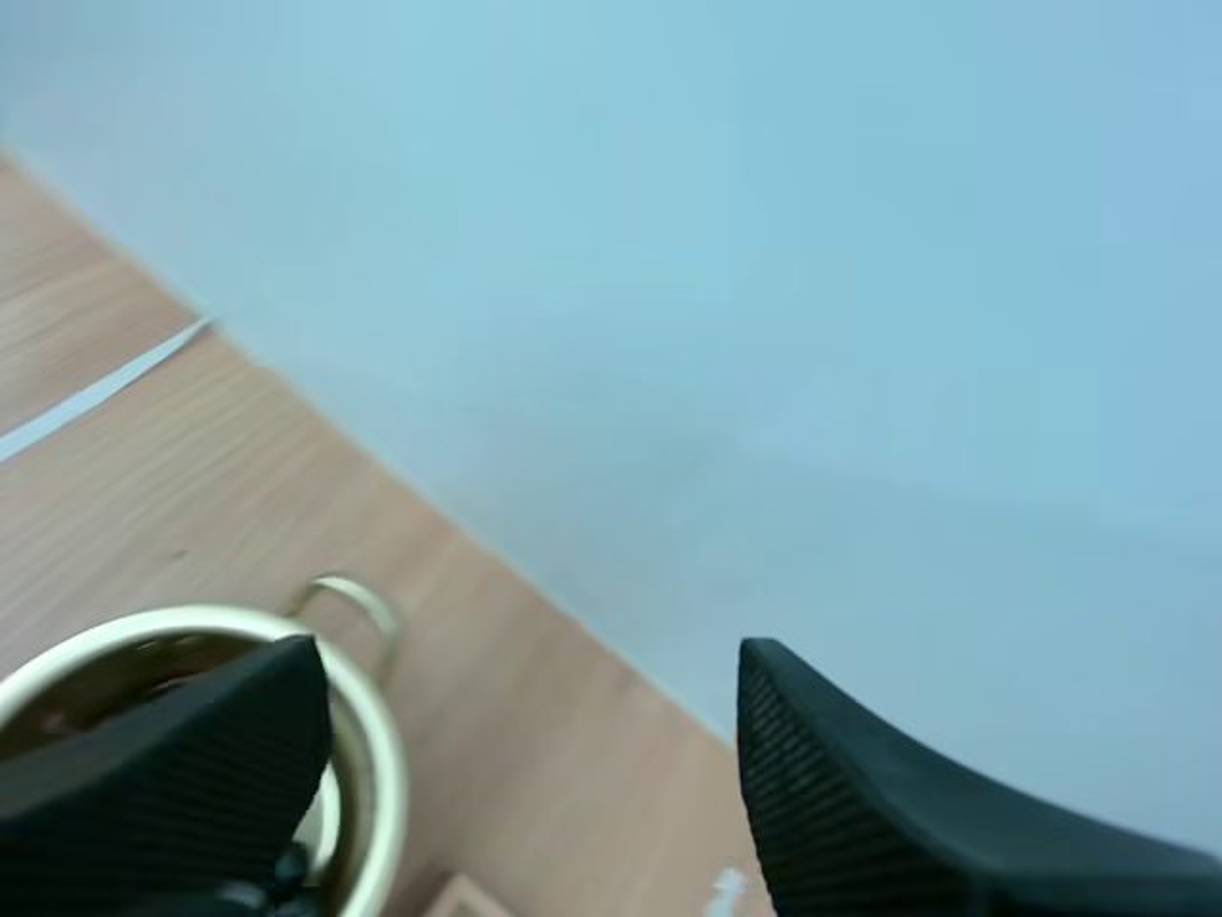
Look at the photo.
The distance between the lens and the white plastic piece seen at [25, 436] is 40.3 cm.
